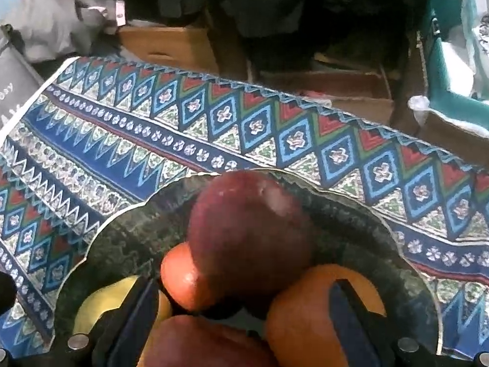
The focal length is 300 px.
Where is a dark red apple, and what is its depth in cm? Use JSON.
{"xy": [249, 231], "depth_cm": 14.2}
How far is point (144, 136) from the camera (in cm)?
28.2
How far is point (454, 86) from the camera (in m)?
0.296
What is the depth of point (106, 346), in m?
0.070
